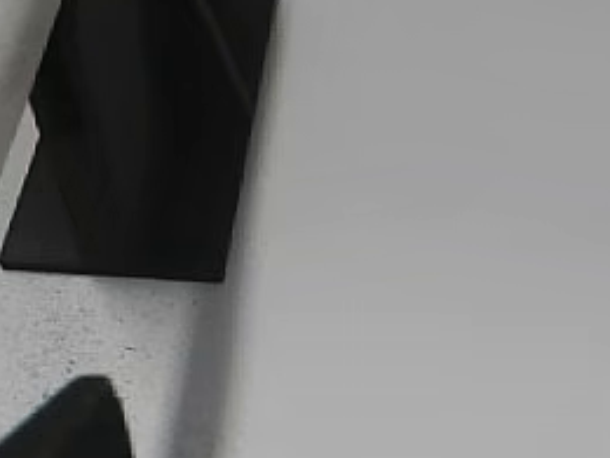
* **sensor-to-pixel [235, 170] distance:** 437 millimeters.
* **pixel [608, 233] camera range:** 417 millimeters.
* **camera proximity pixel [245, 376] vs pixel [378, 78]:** Pixel [245, 376].
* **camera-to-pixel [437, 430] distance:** 373 millimeters.
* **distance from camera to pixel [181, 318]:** 403 millimeters.
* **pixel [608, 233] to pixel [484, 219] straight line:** 46 millimeters.
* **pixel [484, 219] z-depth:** 423 millimeters.
